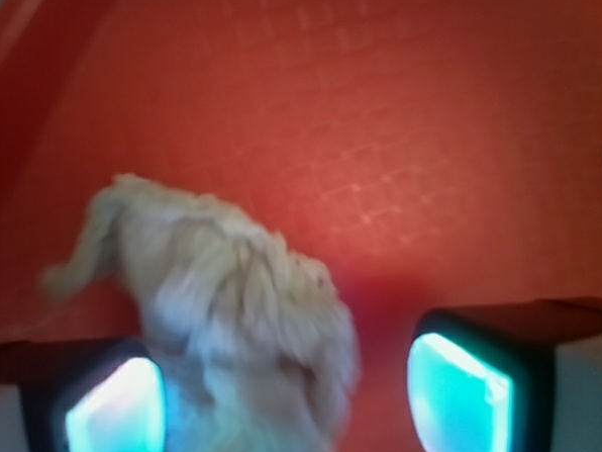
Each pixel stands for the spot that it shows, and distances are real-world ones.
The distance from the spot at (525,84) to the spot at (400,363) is 4 in.
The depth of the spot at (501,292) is 4 in.
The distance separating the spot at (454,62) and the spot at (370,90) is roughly 1 in.
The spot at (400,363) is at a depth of 4 in.
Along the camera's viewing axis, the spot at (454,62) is 4 in out.
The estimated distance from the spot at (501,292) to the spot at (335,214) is 2 in.
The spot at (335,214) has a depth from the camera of 4 in.
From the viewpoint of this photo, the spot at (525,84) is 4 in away.
